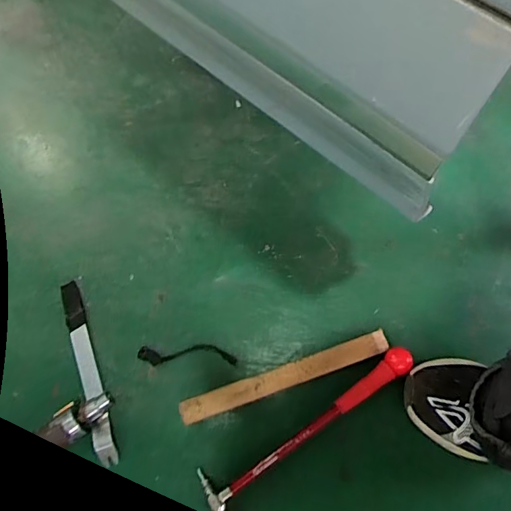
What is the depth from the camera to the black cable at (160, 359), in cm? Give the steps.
Edge pixels: (137, 357), (235, 356)
Physical size across the view ≈ 13.2 cm
Size in pixels = √((235 − 137)² + (357 − 356)²) = 98 px
Focal length ≈ 470 px
Distance from the camera = focal length × physical size ÷ size in pixels = 470 × 13.2 ÷ 98 = 63.3 cm
